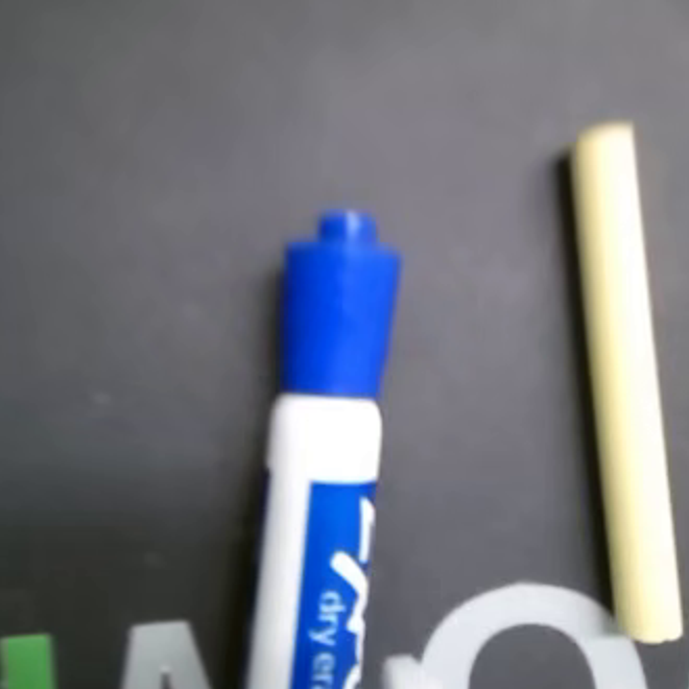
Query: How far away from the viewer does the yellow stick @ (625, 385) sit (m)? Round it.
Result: About 0.11 meters
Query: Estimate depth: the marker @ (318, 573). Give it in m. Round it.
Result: About 0.10 meters
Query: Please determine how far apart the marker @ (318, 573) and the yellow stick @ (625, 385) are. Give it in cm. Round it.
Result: About 5 centimeters
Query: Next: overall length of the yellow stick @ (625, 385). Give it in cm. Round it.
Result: About 8 centimeters
